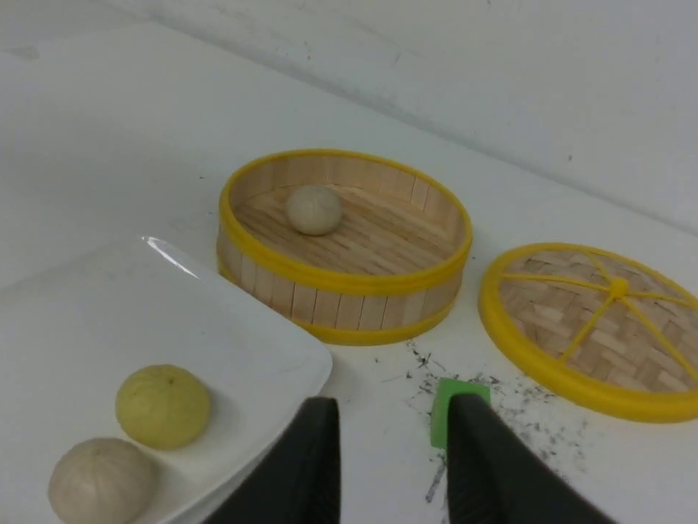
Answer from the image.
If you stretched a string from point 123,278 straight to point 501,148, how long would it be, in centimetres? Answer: 53.2 centimetres.
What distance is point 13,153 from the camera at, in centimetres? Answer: 70.3 centimetres.
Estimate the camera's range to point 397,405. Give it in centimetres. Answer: 47.6 centimetres.
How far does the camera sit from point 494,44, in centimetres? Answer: 82.2 centimetres.
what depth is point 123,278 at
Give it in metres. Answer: 0.544 metres.
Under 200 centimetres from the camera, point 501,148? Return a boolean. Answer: True
